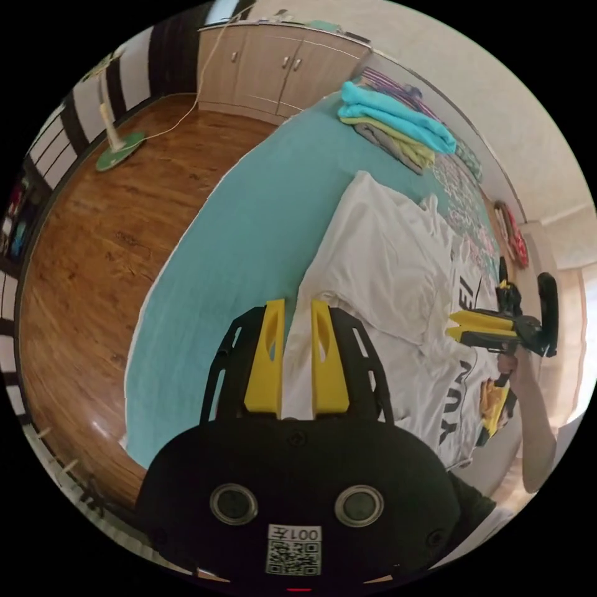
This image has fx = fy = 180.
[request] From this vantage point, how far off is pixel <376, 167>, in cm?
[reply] 34.4 cm
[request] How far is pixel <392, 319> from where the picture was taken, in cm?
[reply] 26.3 cm
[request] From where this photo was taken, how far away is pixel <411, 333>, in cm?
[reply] 27.2 cm
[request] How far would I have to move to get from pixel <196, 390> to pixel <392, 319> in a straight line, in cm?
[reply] 30.1 cm
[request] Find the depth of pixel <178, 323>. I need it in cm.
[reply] 18.1 cm
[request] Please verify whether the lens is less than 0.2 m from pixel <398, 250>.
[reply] no
